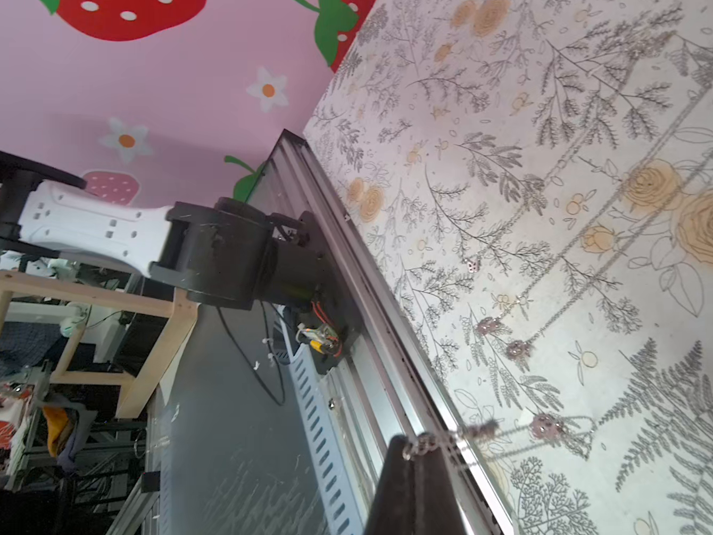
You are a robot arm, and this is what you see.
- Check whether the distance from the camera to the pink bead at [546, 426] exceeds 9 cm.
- yes
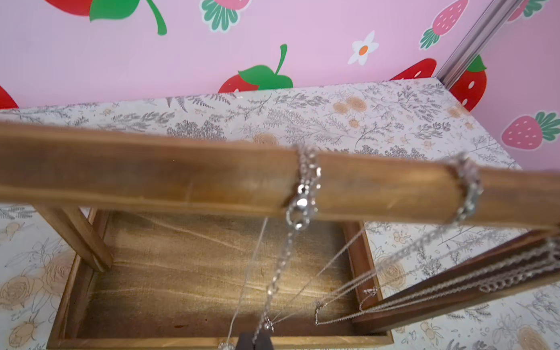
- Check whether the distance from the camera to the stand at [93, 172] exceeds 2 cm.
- yes
